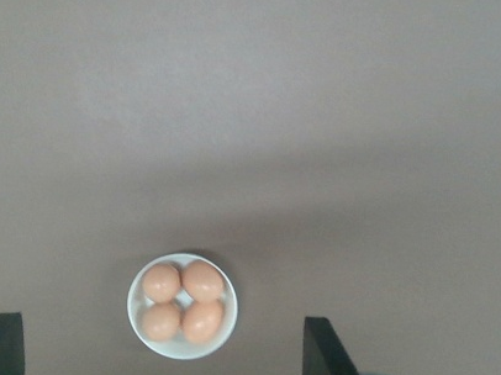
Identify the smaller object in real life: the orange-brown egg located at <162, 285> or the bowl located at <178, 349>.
The orange-brown egg
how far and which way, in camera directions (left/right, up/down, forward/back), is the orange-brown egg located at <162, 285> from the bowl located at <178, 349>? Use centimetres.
1.6 cm left / 7.7 cm up / 2.0 cm back
